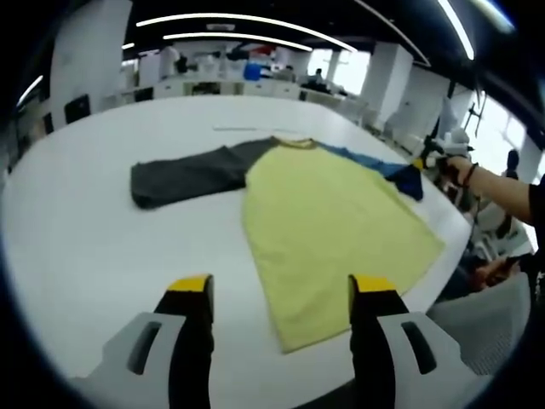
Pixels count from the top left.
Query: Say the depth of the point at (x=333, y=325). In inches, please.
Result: ~5.7 in
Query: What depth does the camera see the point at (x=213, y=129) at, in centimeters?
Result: ~47.8 cm
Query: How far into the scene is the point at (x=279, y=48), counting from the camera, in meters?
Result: ~4.378 m
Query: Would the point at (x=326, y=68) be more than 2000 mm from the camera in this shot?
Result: yes
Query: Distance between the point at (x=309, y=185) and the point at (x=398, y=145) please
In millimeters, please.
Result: ~4477 mm
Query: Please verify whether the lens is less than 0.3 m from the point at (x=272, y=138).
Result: no
